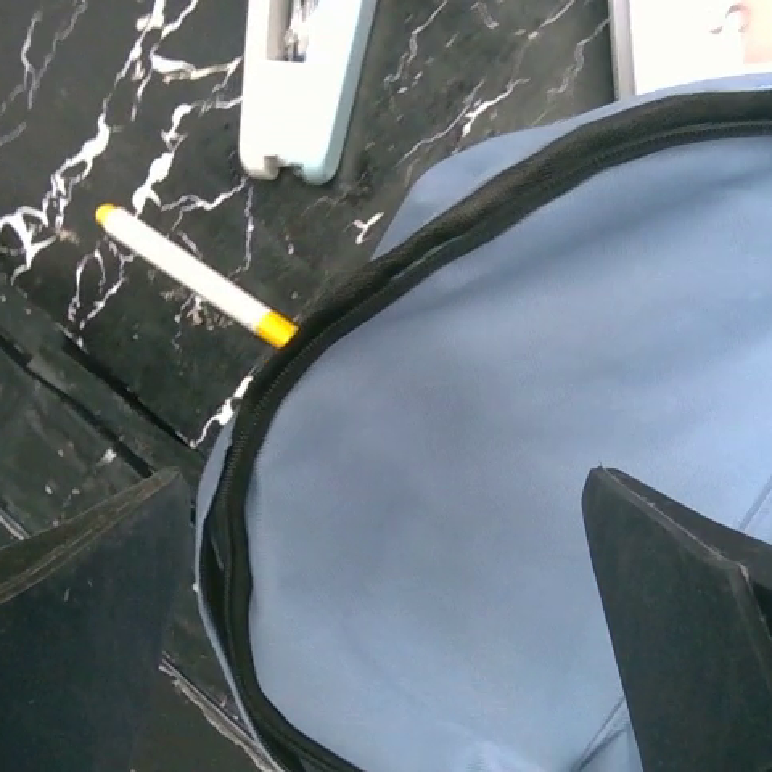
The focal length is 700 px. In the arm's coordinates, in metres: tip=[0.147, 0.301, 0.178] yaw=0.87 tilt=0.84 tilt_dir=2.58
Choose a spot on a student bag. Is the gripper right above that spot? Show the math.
Student bag: at (616, 290)
Where the gripper would land: (404, 438)
Error right in the picture ≈ 0.063 m
Error up in the picture ≈ 0.046 m
Picture right, in the arm's axes = (cos(yaw), sin(yaw)) = (cos(0.87), sin(0.87)) = (0.645, 0.764)
Picture up, in the arm's axes = (-sin(yaw), cos(yaw)) = (-0.764, 0.645)
Move = error right * picture right + error up * picture up = 0.063 * (0.645, 0.764) + 0.046 * (-0.764, 0.645) = (0.005, 0.078) m
Goal = tip + move = (0.147, 0.301) + (0.005, 0.078) = (0.152, 0.379) m
Length of the move = sqrt(0.005^2 + 0.078^2) = 0.078 m
Lined up (within 0.02 m)? 0.078 >= 0.02, so no
